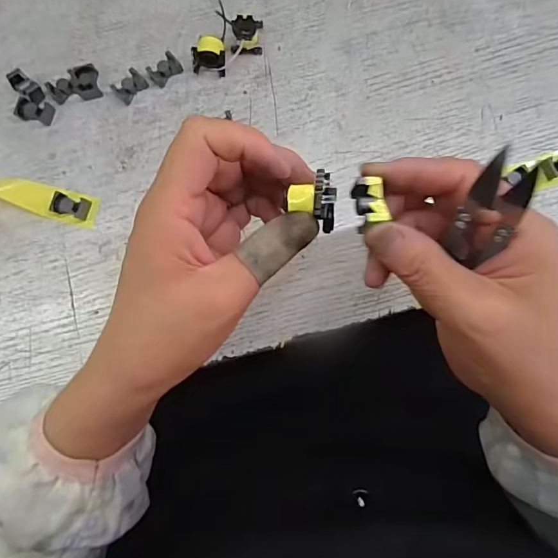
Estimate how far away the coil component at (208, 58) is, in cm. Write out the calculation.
Endpoints: (208, 35), (209, 71)
Actual span ≈ 2.6 cm
Span in pixels = √((209 − 208)² + (71 − 35)²) = 36 px
Focal length ≈ 430 px
Depth = focal length × actual span / span in pixels = 430 × 2.6 / 36 = 31.1 cm
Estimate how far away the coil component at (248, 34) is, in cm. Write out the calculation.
Endpoints: (248, 14), (248, 54)
Actual span ≈ 2.8 cm
Span in pixels = 54 − 14 = 40 px
Depth = focal length × actual span / span in pixels = 430 × 2.8 / 40 = 30.1 cm
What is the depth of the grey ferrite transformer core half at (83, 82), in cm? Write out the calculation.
Endpoints: (81, 65), (89, 100)
Actual span ≈ 2.6 cm
Span in pixels = √((89 − 81)² + (100 − 65)²) = 36 px
Depth = focal length × actual span / span in pixels = 430 × 2.6 / 36 = 31.1 cm
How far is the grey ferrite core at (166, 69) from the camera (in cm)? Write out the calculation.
Endpoints: (150, 81), (178, 59)
Actual span ≈ 2.5 cm
Span in pixels = √((178 − 150)² + (81 − 59)²) = 36 px
Depth = focal length × actual span / span in pixels = 430 × 2.5 / 36 = 29.9 cm
